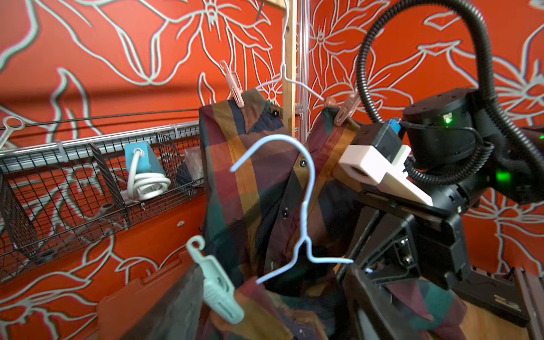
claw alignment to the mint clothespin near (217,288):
Left by 4.3 centimetres and down by 5.5 centimetres
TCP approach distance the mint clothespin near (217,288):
2.6 centimetres
